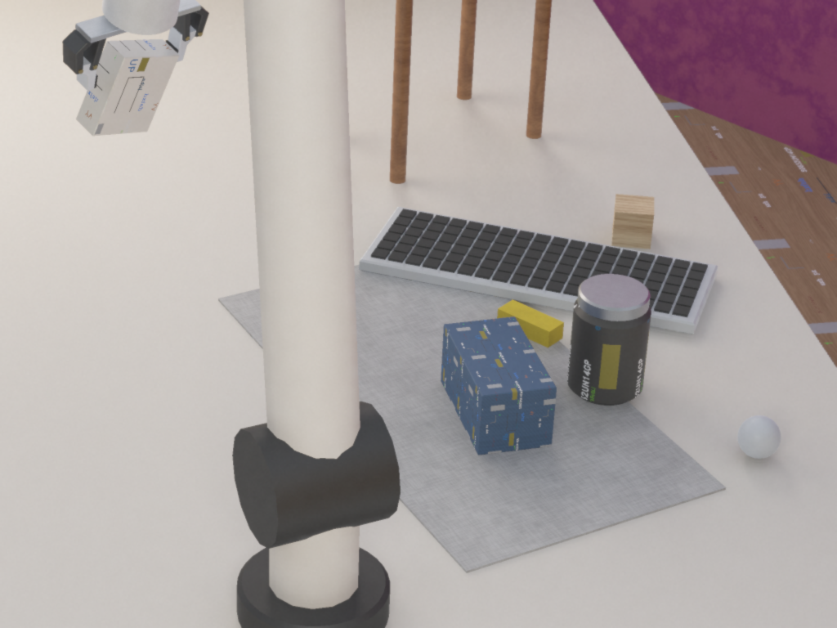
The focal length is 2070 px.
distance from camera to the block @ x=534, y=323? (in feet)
7ft.
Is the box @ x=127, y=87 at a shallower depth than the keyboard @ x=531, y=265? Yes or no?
Yes.
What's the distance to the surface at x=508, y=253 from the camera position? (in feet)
7ft.
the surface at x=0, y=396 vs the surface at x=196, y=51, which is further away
The surface at x=196, y=51.
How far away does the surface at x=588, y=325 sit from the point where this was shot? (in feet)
6ft.
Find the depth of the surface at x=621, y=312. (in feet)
6ft.
